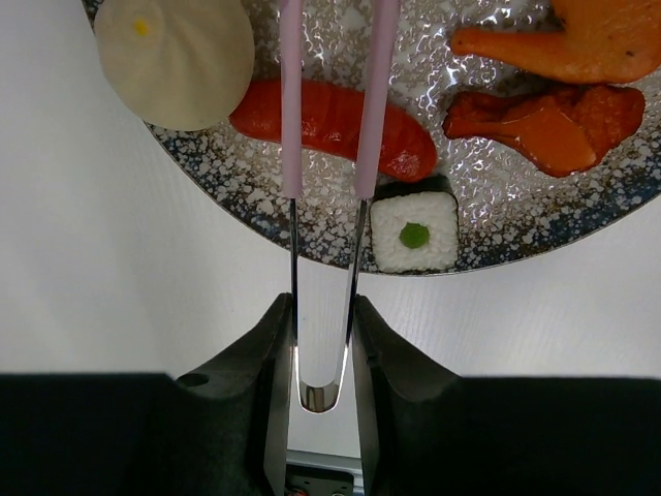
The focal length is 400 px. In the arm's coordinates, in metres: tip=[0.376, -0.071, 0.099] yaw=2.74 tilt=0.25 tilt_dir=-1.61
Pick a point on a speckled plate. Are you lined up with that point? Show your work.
Speckled plate: at (520, 212)
Where the gripper would land: (342, 200)
Error right in the picture: about 0.091 m
Error up in the picture: about 0.002 m
Picture right, in the arm's axes = (cos(yaw), sin(yaw)) = (cos(2.74), sin(2.74)) = (-0.920, 0.391)
Picture up, in the arm's axes = (-sin(yaw), cos(yaw)) = (-0.391, -0.920)
Move = error right * picture right + error up * picture up = 0.091 * (-0.920, 0.391) + 0.002 * (-0.391, -0.920) = (-0.085, 0.034) m
Target = tip + move = (0.376, -0.071) + (-0.085, 0.034) = (0.291, -0.037) m
Distance to move = sqrt((-0.085)^2 + 0.034^2) = 0.092 m
Lined up (within 0.02 m)? 0.092 >= 0.02, so no
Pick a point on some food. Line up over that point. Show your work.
Food: at (178, 59)
Where the gripper would land: (342, 200)
Error right in the picture: about -0.055 m
Error up in the picture: about 0.076 m
Picture right, in the arm's axes = (cos(yaw), sin(yaw)) = (cos(2.74), sin(2.74)) = (-0.920, 0.391)
Picture up, in the arm's axes = (-sin(yaw), cos(yaw)) = (-0.391, -0.920)
Move = error right * picture right + error up * picture up = -0.055 * (-0.920, 0.391) + 0.076 * (-0.391, -0.920) = (0.021, -0.091) m
Target = tip + move = (0.376, -0.071) + (0.021, -0.091) = (0.397, -0.162) m
Distance to move = sqrt(0.021^2 + (-0.091)^2) = 0.093 m
Already lined up (within 0.02 m)? 0.093 >= 0.02, so no
